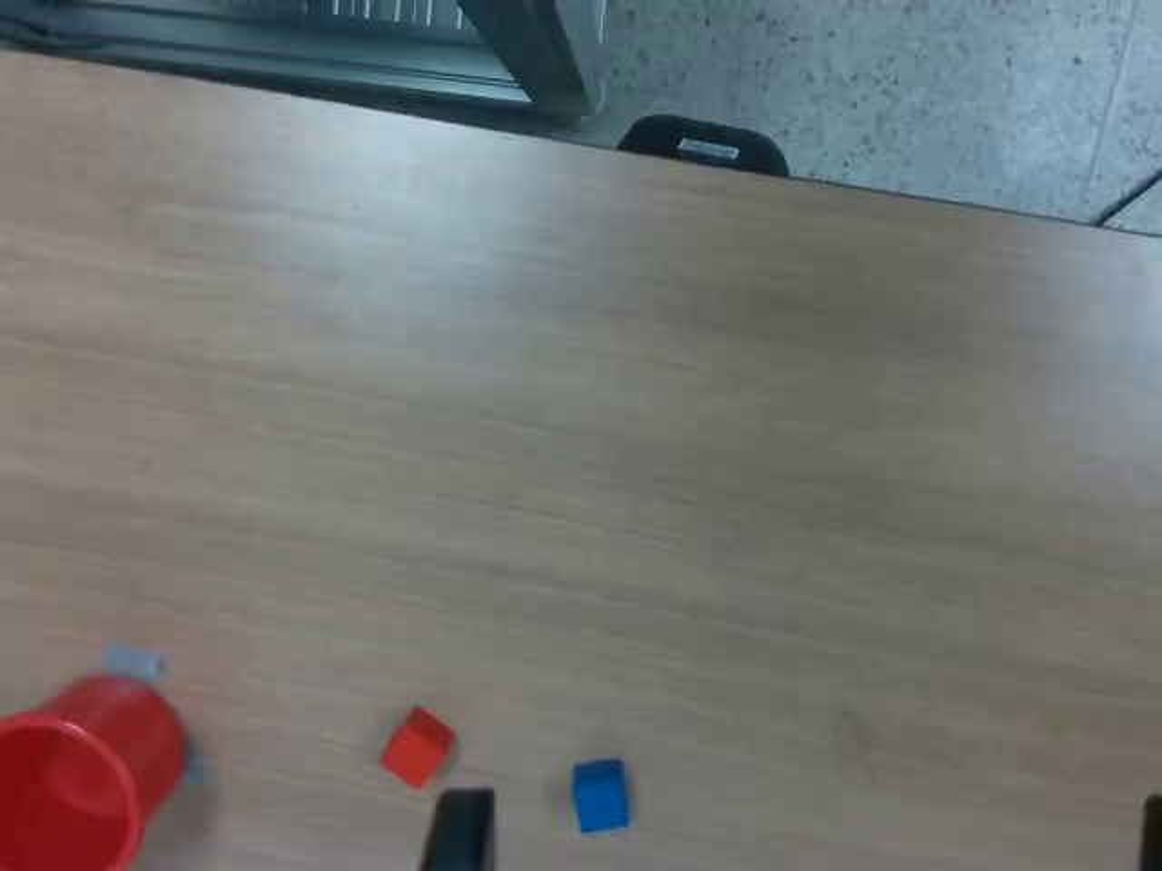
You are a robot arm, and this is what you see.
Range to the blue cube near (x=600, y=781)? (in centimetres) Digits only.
56.1
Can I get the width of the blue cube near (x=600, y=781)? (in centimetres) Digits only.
2.6
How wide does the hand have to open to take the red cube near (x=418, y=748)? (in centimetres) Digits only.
2.8
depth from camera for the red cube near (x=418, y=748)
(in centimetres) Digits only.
55.9
